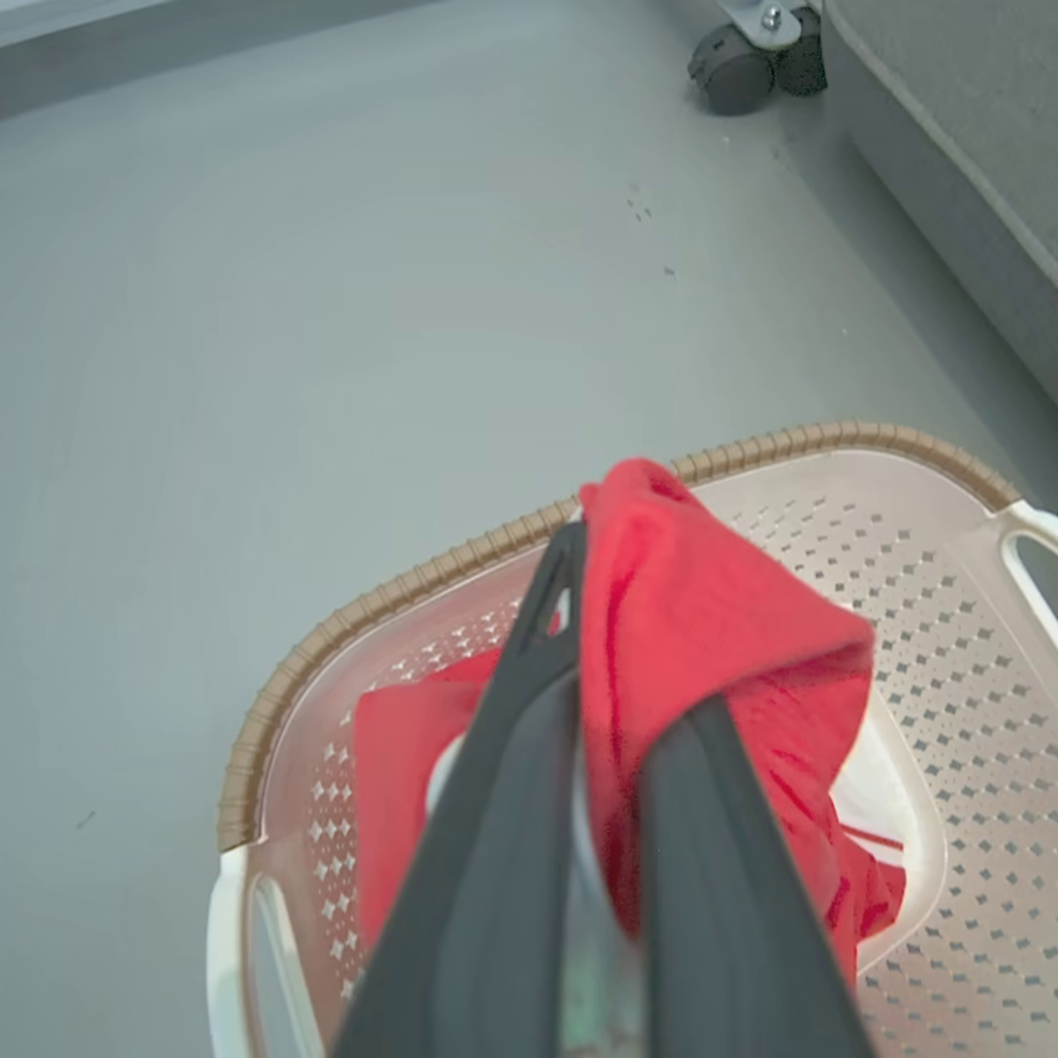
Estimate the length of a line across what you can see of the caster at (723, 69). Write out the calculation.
Real size ≈ 6.3 cm
Endpoints: (696, 48), (764, 101)
Apparent size = √((764 − 696)² + (101 − 48)²) = 86 px
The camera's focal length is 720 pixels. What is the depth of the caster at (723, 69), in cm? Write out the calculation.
Distance from the camera = focal length × real size ÷ apparent size = 720 × 6.3 ÷ 86 = 52.7 cm
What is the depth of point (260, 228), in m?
0.475
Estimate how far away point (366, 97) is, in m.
0.526
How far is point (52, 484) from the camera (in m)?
0.399
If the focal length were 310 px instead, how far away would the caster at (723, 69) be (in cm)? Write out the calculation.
Distance from the camera = focal length × real size ÷ apparent size = 310 × 6.3 ÷ 86 = 22.7 cm
